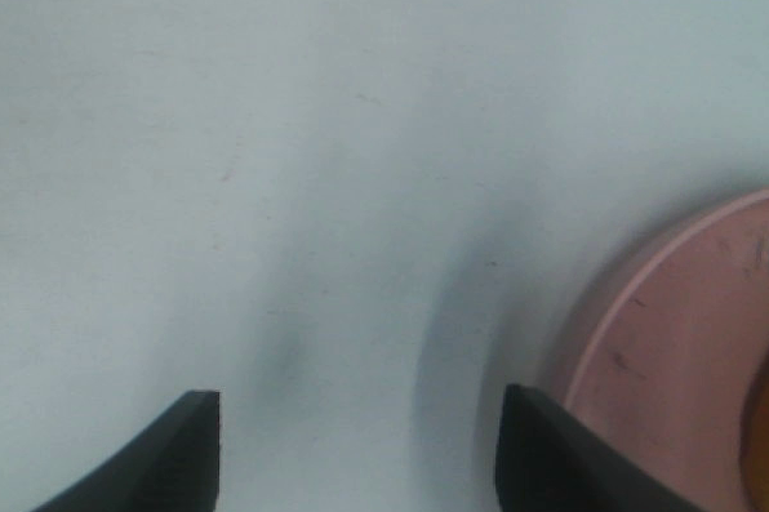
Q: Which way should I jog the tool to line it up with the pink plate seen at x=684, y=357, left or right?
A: Hmm, right.
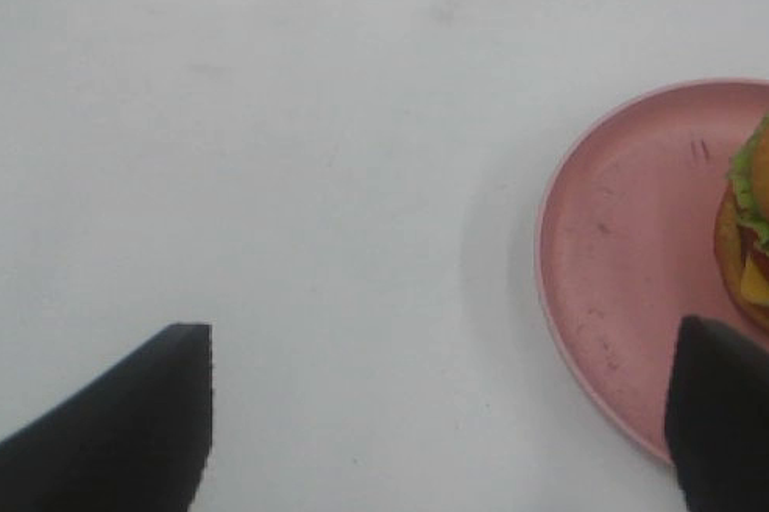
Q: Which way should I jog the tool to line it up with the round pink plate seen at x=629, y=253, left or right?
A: Hmm, right.
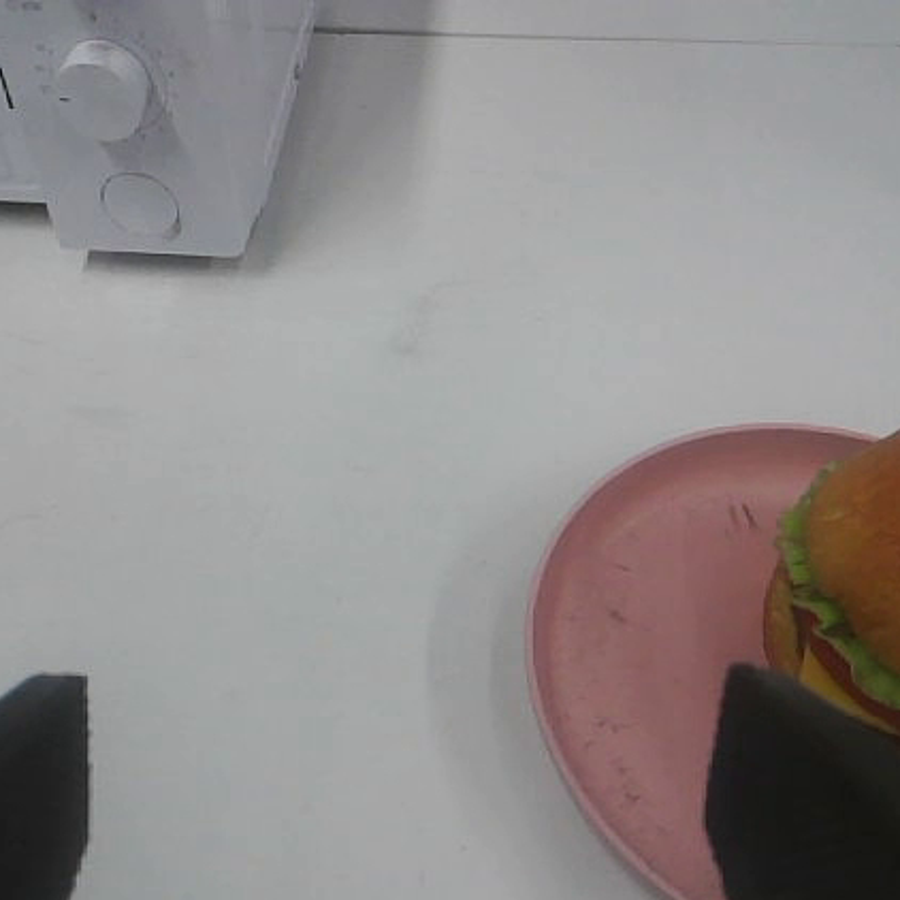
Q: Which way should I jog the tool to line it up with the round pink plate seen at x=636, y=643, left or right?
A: Hmm, right.
